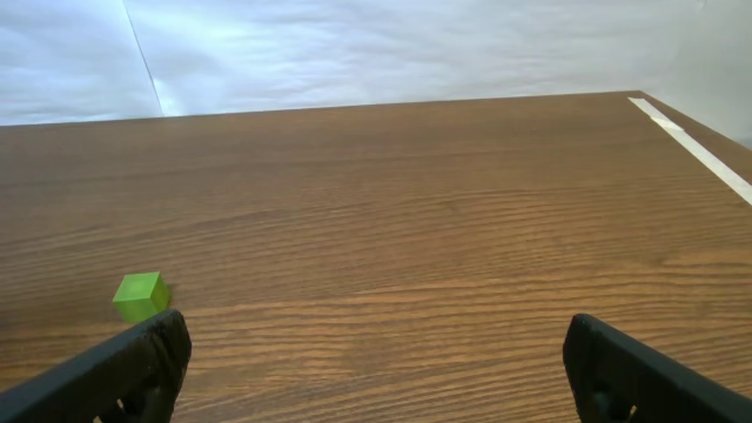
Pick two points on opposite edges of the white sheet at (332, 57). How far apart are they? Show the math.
Actual size ≈ 81.8 cm
Edge pixels: (146, 57), (671, 57)
Size in pixels = 671 - 146 = 525 px
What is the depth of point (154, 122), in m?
0.57
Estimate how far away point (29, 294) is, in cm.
31.6
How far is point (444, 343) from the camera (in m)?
0.28
